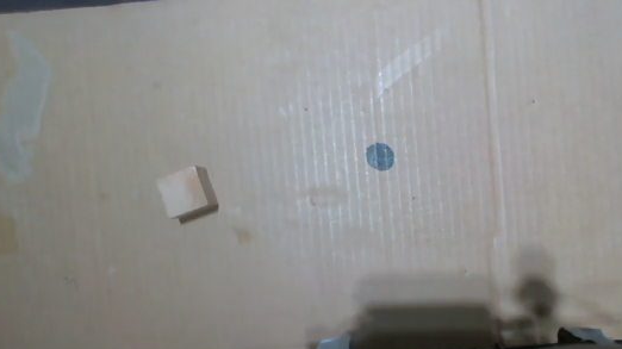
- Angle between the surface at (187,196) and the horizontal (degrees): 6 deg
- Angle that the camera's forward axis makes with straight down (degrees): 7 deg
